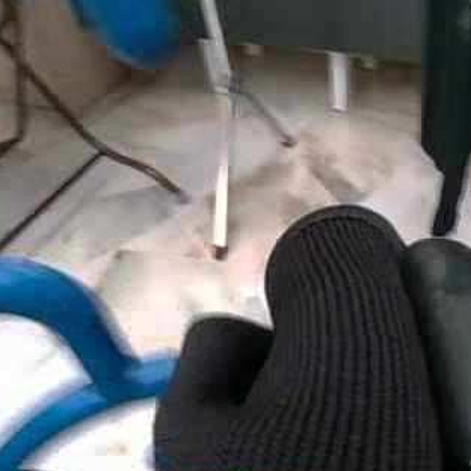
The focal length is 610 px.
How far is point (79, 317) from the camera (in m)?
0.103
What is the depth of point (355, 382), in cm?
6.6
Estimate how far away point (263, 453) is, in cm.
6.8
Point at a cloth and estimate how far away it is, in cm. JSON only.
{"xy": [299, 458], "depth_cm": 6.7}
